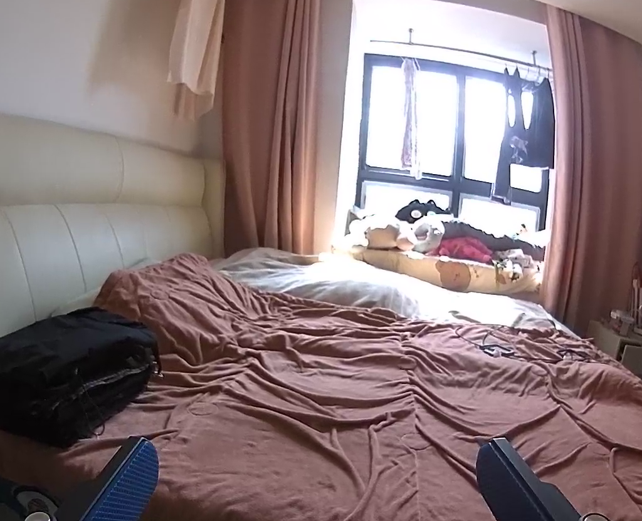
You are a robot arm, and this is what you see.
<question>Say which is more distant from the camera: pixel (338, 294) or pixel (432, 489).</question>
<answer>Pixel (338, 294) is further.</answer>
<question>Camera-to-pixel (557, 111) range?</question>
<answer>It's about 1.709 m away.</answer>
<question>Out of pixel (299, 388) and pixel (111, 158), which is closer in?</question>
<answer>Should be pixel (299, 388).</answer>
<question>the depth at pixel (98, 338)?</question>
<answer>Approximately 0.516 m.</answer>
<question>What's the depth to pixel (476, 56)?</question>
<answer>Pixel (476, 56) sits about 2.230 m away.</answer>
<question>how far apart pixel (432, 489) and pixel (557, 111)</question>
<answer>Best guess: 2.062 m.</answer>
